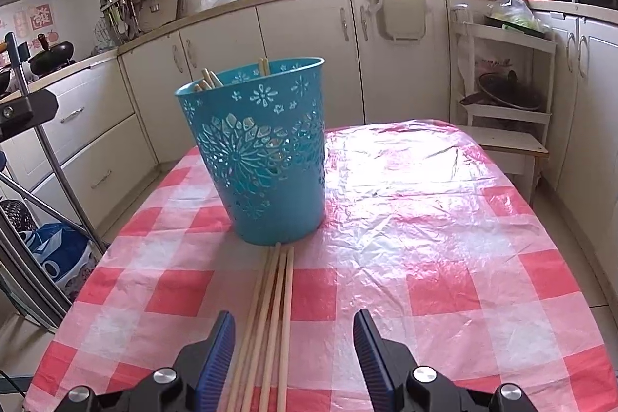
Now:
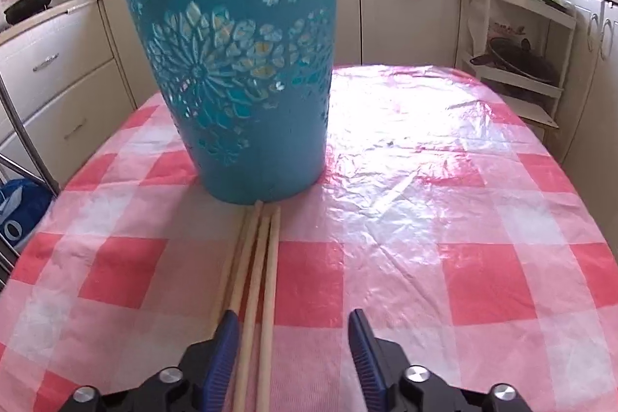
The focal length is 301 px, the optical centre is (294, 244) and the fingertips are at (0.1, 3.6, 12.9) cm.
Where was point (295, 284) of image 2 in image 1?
[304, 295]
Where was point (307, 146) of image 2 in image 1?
[310, 203]
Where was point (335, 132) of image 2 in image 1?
[334, 188]
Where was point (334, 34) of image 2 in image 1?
[322, 121]
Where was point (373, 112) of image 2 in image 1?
[364, 168]
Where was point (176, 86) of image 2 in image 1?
[219, 165]
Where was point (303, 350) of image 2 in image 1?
[309, 335]
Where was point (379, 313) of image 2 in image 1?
[360, 310]
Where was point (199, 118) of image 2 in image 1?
[236, 187]
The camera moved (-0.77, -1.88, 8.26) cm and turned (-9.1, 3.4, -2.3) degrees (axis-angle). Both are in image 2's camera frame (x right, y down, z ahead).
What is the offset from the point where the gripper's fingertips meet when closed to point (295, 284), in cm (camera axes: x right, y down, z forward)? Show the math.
Same point in image 1: (304, 295)
Lens distortion: small
Without the rotation = (304, 295) rotated by (9.1, -3.4, 2.3) degrees = (285, 247)
Parallax in y = 247 - 284 = -37 px
Pixels from centre = 247 - 244 = 3 px
Depth = (focal length × move down - pixels from centre × move ahead) / parallax = (301 × (-1.88) - 3 × 8.26) / (-37) = (-565.88 - 24.78) / (-37) = -590.66 / (-37) = 16.0 cm
Right of the camera = (x - centre x) × depth / focal length = (295 - 294) × 16.0 / 301 = 0.1 cm
Down from the camera = (y - centre y) × depth / focal length = (284 - 244) × 16.0 / 301 = 2.1 cm
From the fingertips = (right, down, depth) - fingertips = (0.1, 2.1, 16.0) - (0.1, 3.6, 12.9) = (0.0, -1.5, 3.1) cm
Is that point where the fingertips would close? no
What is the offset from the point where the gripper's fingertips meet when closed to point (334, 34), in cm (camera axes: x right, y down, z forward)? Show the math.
Same point in image 1: (322, 121)
Lens distortion: too large to triangulate
Depth by eye ≈ 14.8 cm
Right of the camera ≈ 2.4 cm
Down from the camera ≈ -12.7 cm
From the fingertips = (right, down, depth) - fingertips = (2.4, -12.7, 14.8) - (0.1, 3.6, 12.9) = (2.3, -16.3, 1.9) cm
Is that point where the fingertips would close? no
